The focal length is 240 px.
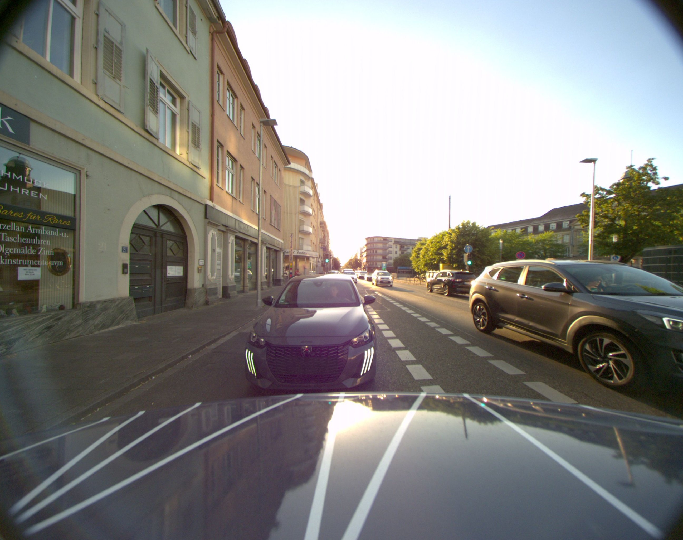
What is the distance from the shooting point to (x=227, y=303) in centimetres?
1036

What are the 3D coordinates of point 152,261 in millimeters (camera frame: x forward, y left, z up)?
(6934, 5492, 306)

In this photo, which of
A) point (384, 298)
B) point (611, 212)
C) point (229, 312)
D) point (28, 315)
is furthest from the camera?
point (611, 212)

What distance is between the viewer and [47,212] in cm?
463

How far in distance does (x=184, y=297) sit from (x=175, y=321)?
1477 mm

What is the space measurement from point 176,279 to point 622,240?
78.1ft

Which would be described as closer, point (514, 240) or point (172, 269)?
point (172, 269)

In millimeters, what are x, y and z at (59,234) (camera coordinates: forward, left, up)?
(4464, 5272, 706)

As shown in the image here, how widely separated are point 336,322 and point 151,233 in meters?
6.65

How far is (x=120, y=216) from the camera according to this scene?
5.64 meters

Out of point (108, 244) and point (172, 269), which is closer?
point (108, 244)

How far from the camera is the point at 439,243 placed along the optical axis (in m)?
30.6

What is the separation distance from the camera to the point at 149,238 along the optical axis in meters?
6.77

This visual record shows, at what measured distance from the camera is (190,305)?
27.2 feet

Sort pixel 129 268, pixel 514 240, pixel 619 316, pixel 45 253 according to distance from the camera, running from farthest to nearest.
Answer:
pixel 514 240 > pixel 129 268 > pixel 45 253 > pixel 619 316

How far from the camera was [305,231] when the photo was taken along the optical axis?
40181 mm

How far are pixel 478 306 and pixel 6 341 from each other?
872 centimetres

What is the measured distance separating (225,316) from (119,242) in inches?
136

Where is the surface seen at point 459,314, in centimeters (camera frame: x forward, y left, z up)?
(860, -418, -149)

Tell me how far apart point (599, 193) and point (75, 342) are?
23995 millimetres

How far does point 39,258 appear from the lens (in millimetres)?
4641

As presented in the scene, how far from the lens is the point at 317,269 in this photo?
5356cm

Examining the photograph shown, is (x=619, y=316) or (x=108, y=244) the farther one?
(x=108, y=244)
